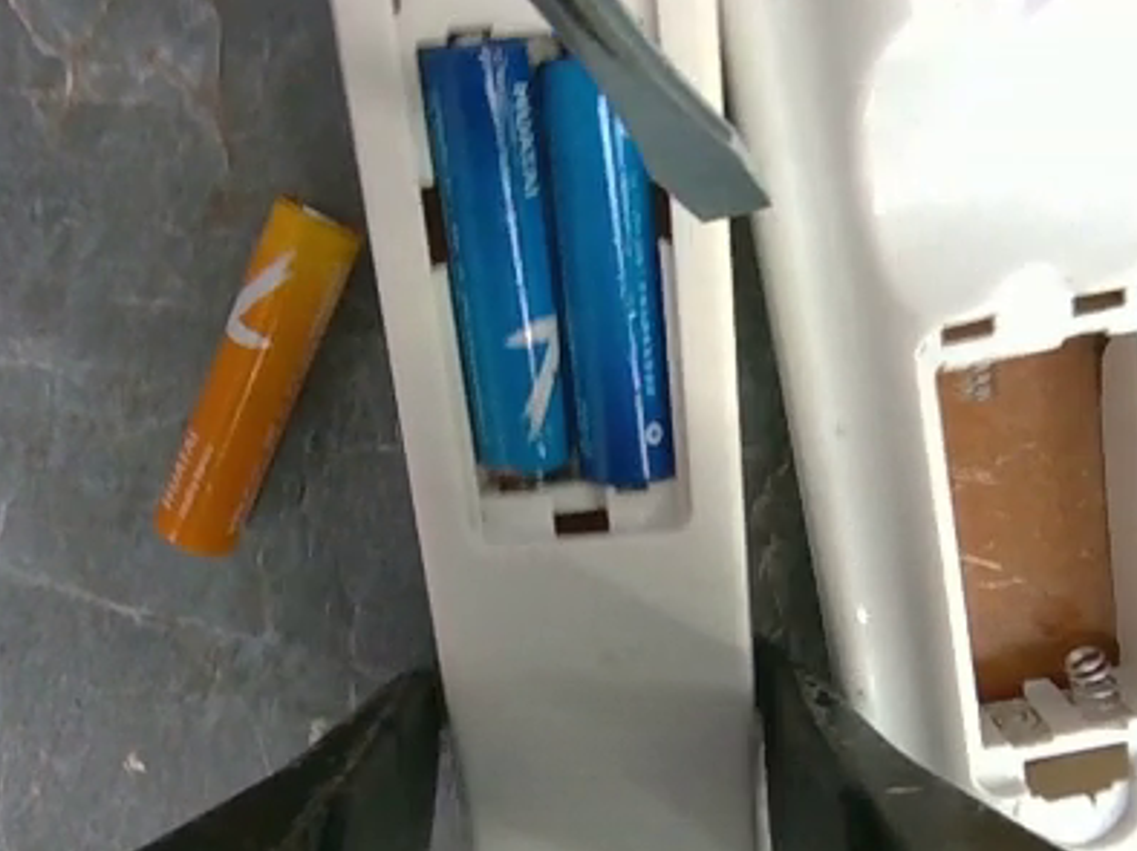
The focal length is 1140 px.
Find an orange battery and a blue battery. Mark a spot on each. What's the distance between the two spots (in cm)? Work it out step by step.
Orange battery: pixel (298, 269), depth ≈ 12.2 cm
Blue battery: pixel (477, 85), depth ≈ 10.5 cm
Offset in the image plane ≈ 2.5 cm
Depth offset = 12.2 - 10.5 = 1.7 cm
Distance = √(offset in the image plane² + depth offset²) = √(2.5² + 1.7²) = 3.0 cm
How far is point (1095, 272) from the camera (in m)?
0.112
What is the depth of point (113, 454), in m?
0.139
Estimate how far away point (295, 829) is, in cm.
9.1
